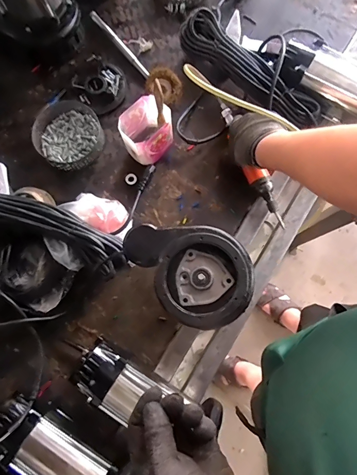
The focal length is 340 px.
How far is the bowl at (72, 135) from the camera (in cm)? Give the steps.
Edge pixels: (31, 136), (105, 136)
Actual span ≈ 15.1 cm
Apparent span = 105 − 31 = 74 px
Distance = focal length × actual span ÷ apparent span = 340 × 15.1 ÷ 74 = 69.4 cm
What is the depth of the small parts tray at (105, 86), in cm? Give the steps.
Edge pixels: (89, 104), (124, 76)
Actual span ≈ 9.6 cm
Apparent span = √((124 − 89)² + (104 − 76)²) = 45 px
Distance = focal length × actual span ÷ apparent span = 340 × 9.6 ÷ 45 = 72.5 cm
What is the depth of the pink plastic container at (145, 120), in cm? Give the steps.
Edge pixels: (145, 95), (145, 165)
Actual span ≈ 13.5 cm
Apparent span = 165 − 95 = 70 px
Distance = focal length × actual span ÷ apparent span = 340 × 13.5 ÷ 70 = 65.6 cm
